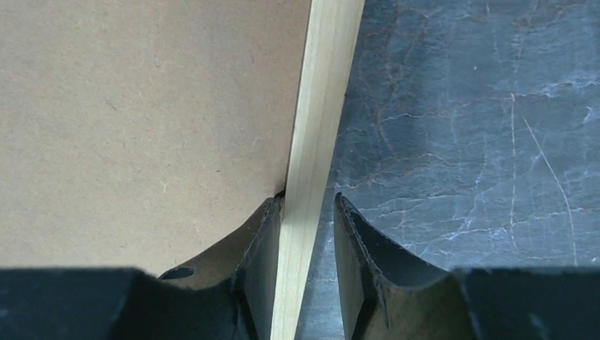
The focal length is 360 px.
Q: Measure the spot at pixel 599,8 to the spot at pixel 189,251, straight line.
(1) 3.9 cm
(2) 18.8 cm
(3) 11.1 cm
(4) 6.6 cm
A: 2
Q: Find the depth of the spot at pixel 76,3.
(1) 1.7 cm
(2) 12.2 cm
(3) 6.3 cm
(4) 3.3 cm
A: 2
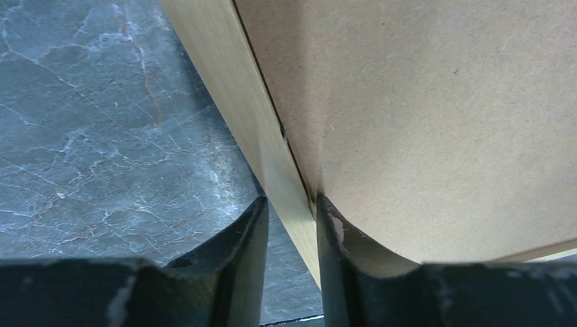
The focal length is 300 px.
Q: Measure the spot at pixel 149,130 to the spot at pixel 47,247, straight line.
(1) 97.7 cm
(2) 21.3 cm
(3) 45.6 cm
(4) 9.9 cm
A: 4
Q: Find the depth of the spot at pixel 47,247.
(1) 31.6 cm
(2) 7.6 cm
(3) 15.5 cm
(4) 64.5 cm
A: 3
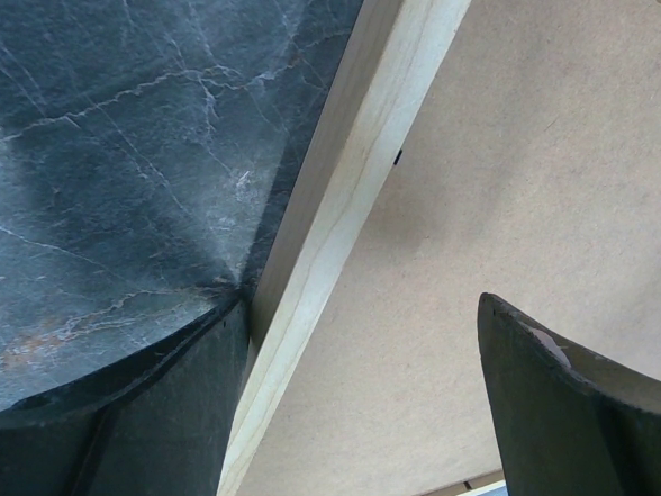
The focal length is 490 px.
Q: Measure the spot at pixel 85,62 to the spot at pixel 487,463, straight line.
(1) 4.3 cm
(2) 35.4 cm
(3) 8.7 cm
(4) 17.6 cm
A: 2
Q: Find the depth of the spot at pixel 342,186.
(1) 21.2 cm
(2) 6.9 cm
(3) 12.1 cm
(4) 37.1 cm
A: 3
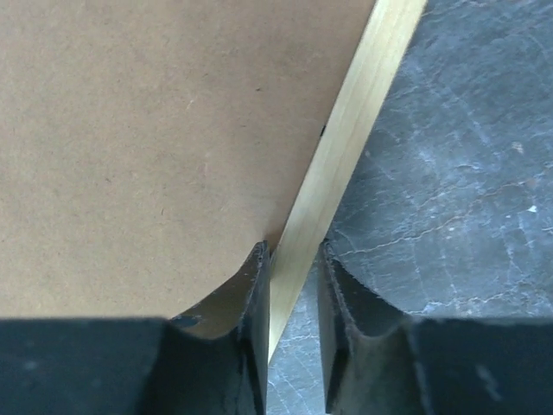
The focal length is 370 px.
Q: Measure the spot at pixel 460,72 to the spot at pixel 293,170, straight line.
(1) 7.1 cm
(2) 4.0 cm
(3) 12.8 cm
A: 1
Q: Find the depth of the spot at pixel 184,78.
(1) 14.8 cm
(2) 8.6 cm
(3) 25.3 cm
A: 1
